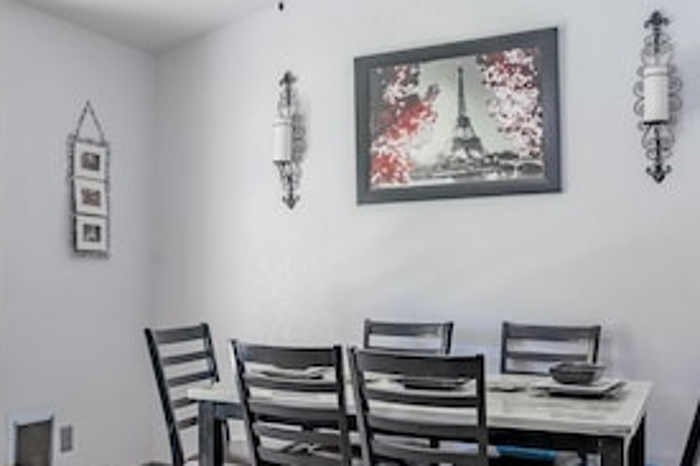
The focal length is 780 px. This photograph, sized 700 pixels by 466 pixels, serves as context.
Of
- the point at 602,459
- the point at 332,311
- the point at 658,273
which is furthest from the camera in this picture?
the point at 332,311

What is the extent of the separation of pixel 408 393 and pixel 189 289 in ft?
7.58

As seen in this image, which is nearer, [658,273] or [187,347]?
[658,273]

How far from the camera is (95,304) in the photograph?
4.09 metres

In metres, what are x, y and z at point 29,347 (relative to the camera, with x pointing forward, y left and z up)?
(3.68, 1.55, -0.56)

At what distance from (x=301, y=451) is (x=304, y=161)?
5.70ft

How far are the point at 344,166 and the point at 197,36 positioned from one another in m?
1.21

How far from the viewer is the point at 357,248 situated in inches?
156

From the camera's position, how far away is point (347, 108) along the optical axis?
4022 millimetres

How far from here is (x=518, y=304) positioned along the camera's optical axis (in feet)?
11.7

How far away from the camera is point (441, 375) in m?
2.22

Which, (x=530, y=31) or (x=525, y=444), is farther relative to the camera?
(x=530, y=31)

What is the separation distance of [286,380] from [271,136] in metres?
1.91

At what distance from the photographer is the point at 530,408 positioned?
8.16 feet

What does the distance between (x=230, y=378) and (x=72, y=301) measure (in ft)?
2.97

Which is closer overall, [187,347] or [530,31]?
[530,31]

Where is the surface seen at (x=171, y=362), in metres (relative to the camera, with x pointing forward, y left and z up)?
(3.28, 0.77, -0.56)

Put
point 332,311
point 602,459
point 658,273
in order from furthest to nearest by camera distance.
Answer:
point 332,311 → point 658,273 → point 602,459

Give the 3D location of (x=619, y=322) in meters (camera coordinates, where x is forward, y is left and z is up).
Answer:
(3.37, -1.16, -0.39)

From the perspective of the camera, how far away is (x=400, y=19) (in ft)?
12.8

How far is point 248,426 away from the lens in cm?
270

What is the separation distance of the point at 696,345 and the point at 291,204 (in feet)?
6.76

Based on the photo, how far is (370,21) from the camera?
13.1ft
